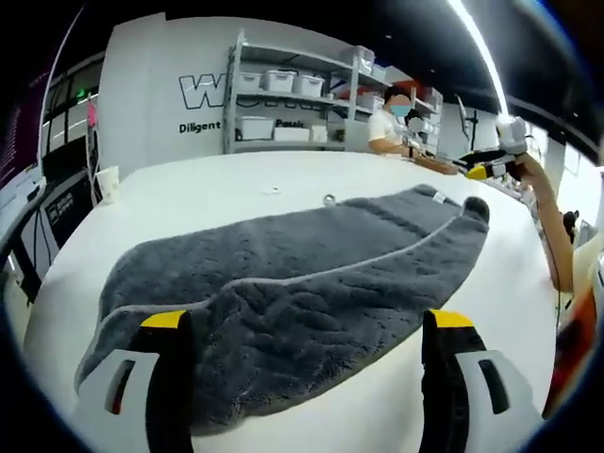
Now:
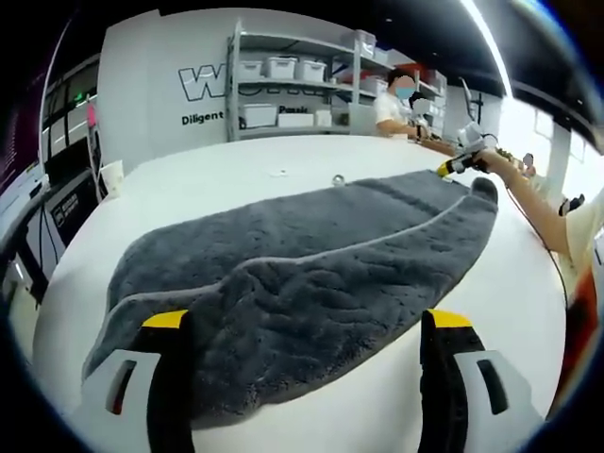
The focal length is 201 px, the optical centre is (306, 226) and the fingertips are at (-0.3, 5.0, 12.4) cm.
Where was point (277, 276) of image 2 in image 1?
[264, 297]
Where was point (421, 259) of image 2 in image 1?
[405, 282]
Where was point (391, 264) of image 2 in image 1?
[373, 288]
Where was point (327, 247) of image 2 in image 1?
[312, 269]
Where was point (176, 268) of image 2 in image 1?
[166, 282]
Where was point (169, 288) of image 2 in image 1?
[159, 302]
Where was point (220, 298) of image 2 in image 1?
[208, 315]
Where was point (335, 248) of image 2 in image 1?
[320, 271]
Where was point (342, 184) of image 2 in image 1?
[332, 204]
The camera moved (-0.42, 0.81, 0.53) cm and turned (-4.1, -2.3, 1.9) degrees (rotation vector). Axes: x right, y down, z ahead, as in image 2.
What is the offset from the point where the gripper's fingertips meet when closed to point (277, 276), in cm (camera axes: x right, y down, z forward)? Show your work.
In image 1: (264, 297)
Lens distortion: small
Without the rotation = (264, 297) rotated by (4.1, 2.3, -1.9) degrees = (275, 282)
Shift in y = 282 - 276 = 6 px, too small to triangulate
Estimated depth ≈ 15.6 cm
Right of the camera = (x - centre x) · depth / focal length = (277 - 306) · 15.6 / 201 = -2.3 cm
Down from the camera = (y - centre y) · depth / focal length = (276 - 226) · 15.6 / 201 = 3.9 cm
From the fingertips = (right, down, depth) - fingertips = (-2.3, 3.9, 15.6) - (-0.3, 5.0, 12.4) = (-2.0, -1.1, 3.2) cm
Between the fingers? no
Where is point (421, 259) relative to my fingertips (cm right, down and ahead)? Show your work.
In image 1: (405, 282)
Lens distortion: too large to triangulate
Estimated depth ≈ 17.6 cm
Right of the camera ≈ 11.6 cm
Down from the camera ≈ 3.2 cm
From the fingertips = (right, down, depth) - fingertips = (11.6, 3.2, 17.6) - (-0.3, 5.0, 12.4) = (11.9, -1.8, 5.2) cm
Between the fingers? no
